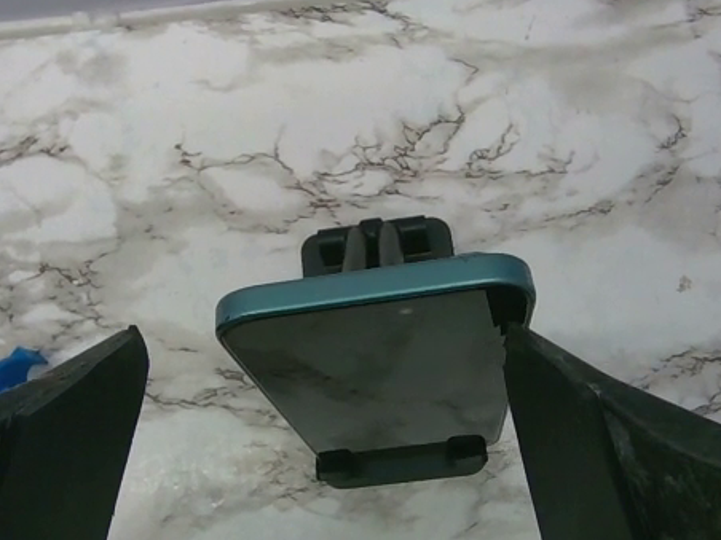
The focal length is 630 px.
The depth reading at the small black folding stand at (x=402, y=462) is 255 mm.
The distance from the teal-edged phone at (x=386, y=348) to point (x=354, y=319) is 20 mm.
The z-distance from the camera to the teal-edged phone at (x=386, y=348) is 155 mm.
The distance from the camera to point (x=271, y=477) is 276 mm.
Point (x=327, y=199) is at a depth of 308 mm.
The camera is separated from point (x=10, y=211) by 327 mm.
